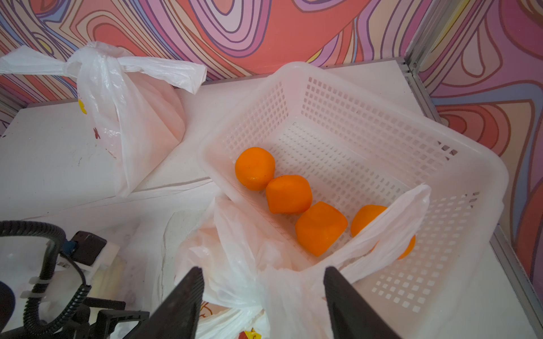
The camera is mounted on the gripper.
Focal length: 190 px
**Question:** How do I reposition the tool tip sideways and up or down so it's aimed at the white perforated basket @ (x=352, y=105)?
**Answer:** Translate 156 millimeters right and 33 millimeters up.

